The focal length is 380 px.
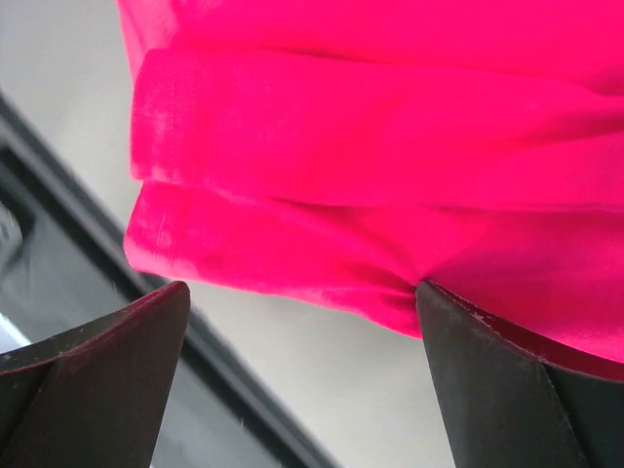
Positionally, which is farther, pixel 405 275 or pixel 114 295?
pixel 114 295

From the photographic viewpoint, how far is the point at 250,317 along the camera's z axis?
0.195m

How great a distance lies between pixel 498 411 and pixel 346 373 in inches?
4.26

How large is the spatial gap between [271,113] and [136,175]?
58 mm

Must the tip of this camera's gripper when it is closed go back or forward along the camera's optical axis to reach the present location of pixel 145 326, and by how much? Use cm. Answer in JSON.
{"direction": "back", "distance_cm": 4.1}

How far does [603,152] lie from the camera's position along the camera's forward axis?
0.363 feet

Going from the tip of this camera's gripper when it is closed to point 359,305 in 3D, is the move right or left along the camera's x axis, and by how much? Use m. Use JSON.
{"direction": "right", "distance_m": 0.022}

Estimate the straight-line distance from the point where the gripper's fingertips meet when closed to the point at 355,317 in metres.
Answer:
0.036

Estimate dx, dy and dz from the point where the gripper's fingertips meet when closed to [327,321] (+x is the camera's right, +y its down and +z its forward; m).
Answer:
(0.011, 0.019, 0.029)

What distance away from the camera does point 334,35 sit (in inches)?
4.71

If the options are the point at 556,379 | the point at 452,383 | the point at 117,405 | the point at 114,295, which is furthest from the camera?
the point at 114,295

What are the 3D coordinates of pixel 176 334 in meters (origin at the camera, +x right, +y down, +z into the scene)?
(-0.048, 0.034, 0.134)

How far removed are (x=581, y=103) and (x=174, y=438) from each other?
11.61 inches

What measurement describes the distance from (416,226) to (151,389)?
9.8cm

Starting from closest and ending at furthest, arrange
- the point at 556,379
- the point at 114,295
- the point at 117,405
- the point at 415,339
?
the point at 556,379 → the point at 117,405 → the point at 415,339 → the point at 114,295

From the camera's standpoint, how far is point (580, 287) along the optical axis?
124 mm

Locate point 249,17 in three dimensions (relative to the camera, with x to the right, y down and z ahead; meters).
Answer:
(-0.021, -0.072, 0.124)

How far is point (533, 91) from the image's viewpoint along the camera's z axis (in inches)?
4.28

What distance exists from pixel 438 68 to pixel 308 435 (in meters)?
0.203

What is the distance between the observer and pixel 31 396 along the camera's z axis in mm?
64

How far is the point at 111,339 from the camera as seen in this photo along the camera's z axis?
89 mm

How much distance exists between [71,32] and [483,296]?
196 mm

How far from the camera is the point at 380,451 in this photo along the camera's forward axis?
20.5cm

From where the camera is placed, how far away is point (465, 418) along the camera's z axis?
0.105 meters

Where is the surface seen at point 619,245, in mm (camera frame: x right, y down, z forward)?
(96, 2, 118)

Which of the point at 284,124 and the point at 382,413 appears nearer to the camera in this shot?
the point at 284,124
